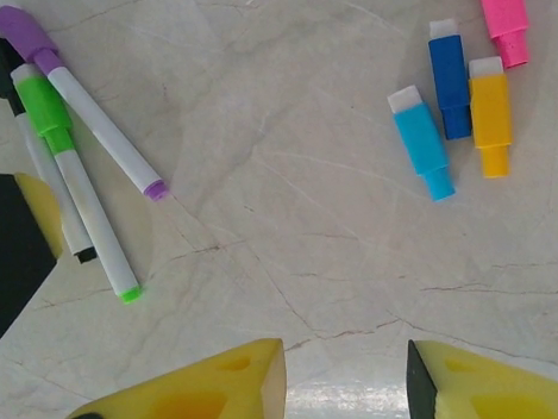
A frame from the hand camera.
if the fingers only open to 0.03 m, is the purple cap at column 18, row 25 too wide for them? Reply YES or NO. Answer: NO
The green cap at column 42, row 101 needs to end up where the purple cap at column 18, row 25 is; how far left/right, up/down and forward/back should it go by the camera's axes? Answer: 0.009 m left, 0.033 m up, 0.002 m back
